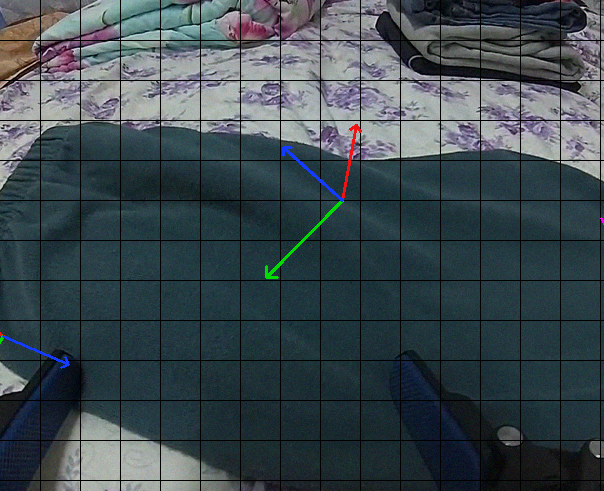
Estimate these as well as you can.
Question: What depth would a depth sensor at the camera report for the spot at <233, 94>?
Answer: About 0.266m

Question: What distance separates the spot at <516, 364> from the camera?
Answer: About 0.108m

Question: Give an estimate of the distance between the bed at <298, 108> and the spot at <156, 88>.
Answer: About 0.158m

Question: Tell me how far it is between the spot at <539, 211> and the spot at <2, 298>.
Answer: About 0.227m

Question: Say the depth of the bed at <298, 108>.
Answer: About 0.253m

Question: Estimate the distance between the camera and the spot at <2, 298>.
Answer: About 0.097m

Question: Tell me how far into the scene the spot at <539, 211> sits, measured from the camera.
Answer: About 0.156m

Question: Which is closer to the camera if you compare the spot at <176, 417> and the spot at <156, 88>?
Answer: The spot at <176, 417>

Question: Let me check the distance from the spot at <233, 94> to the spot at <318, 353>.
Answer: About 0.223m

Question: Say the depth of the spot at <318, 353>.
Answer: About 0.104m

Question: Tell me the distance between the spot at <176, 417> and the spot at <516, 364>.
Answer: About 0.107m

